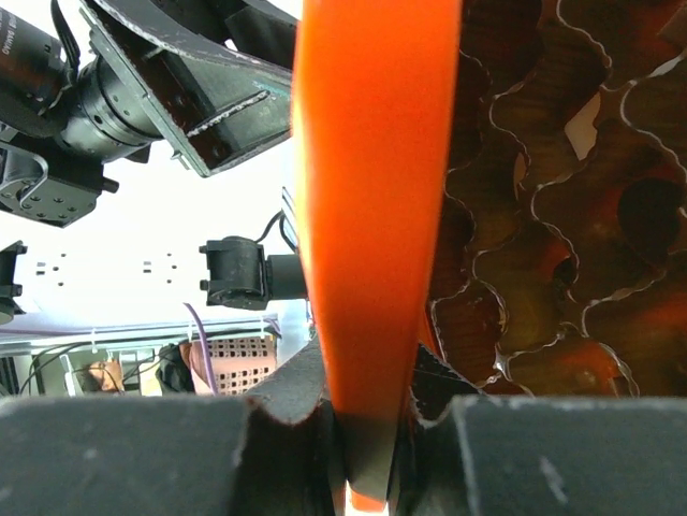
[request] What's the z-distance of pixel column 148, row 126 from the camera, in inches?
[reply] 11 inches or so.
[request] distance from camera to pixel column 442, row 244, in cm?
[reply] Roughly 24 centimeters from the viewpoint.
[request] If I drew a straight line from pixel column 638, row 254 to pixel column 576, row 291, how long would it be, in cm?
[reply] 3 centimeters
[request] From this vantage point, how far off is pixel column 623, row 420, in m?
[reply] I'd estimate 0.03 meters.
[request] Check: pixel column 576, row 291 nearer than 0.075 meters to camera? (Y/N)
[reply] N.
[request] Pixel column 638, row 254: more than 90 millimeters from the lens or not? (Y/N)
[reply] Y.
